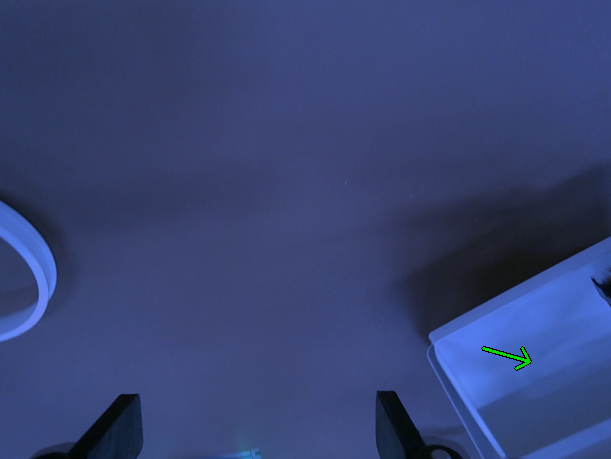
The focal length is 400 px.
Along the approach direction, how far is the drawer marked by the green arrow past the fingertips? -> Approximately 0.26 m.
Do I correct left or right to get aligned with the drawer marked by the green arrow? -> Right.
